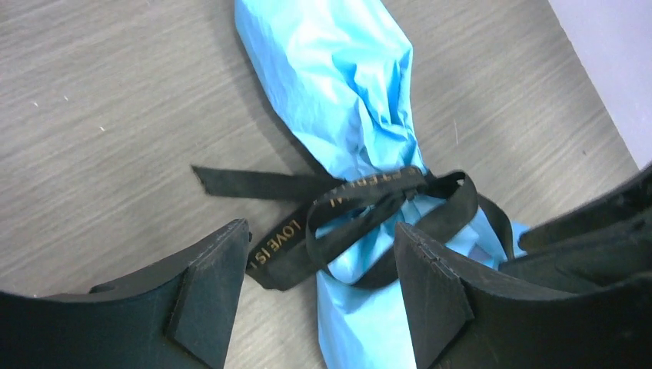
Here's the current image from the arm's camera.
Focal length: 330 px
Determine whether the black ribbon at (293,254) lies to the right or left of the gripper in image coordinates.
A) right
B) left
Answer: B)
Please state how far the blue paper wrap at (329,48) has to travel left/right, up/down and forward/back, in directions relative to the camera, to get to the black ribbon at (293,254).
A) left: 2.7 centimeters, then up: 15.7 centimeters, then back: 1.4 centimeters
B) right: 2.7 centimeters, then down: 15.7 centimeters, then back: 1.4 centimeters
C) right: 2.7 centimeters, then up: 15.7 centimeters, then back: 1.4 centimeters
D) left: 2.7 centimeters, then down: 15.7 centimeters, then back: 1.4 centimeters
Answer: D)
